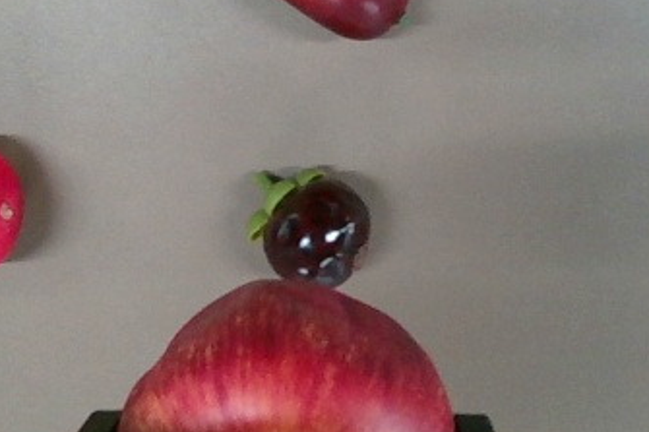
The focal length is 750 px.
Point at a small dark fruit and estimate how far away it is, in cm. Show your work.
Location: (314, 223)
Edge pixels: (253, 216), (368, 235)
Size in pixels = √((368 - 253)² + (235 - 216)²) = 117 px
True size ≈ 6.4 cm
Depth = focal length · true size / size in pixels = 750 · 6.4 / 117 = 41.0 cm
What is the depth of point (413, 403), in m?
0.137
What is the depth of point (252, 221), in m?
0.412
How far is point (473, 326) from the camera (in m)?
0.458
